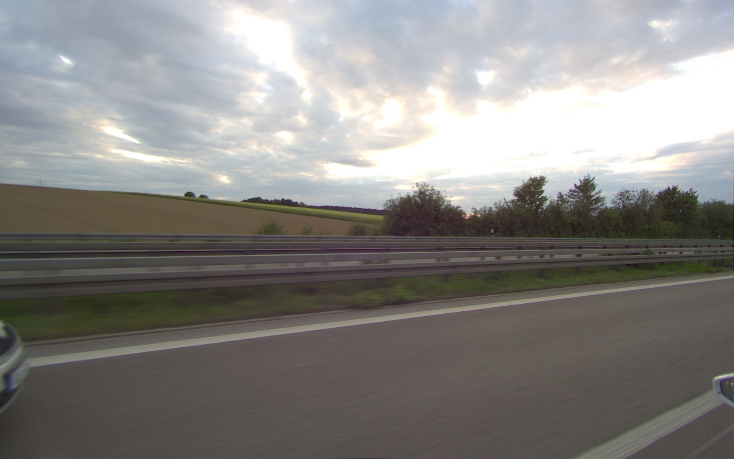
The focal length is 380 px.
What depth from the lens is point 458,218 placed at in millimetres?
36568

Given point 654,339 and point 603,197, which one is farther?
point 603,197

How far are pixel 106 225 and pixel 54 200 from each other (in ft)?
145

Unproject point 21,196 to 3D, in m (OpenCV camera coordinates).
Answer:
(-73.47, -7.22, 79.50)

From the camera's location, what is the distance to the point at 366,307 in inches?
281

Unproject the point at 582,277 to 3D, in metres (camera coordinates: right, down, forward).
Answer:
(6.56, 1.34, 11.58)

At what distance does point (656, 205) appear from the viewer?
64.4 m

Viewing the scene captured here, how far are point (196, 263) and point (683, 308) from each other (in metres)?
9.39

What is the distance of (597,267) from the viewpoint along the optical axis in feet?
44.6

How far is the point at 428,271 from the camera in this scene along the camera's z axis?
9039 mm

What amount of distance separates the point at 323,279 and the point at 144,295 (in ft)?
10.5

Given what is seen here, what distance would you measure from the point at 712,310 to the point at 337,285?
24.9 ft

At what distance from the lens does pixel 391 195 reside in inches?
1351

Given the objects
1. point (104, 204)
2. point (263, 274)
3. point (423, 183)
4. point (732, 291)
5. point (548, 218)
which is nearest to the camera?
point (263, 274)

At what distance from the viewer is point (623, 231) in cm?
5170

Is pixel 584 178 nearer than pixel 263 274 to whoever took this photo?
No

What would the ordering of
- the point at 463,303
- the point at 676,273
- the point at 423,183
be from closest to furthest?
the point at 463,303 < the point at 676,273 < the point at 423,183

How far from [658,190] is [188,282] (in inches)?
3203

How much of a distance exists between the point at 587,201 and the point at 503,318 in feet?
166

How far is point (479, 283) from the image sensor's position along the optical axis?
9399mm

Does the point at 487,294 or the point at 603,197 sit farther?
the point at 603,197

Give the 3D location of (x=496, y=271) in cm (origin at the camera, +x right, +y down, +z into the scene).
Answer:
(371, 109, 1105)

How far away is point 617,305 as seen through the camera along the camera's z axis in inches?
301
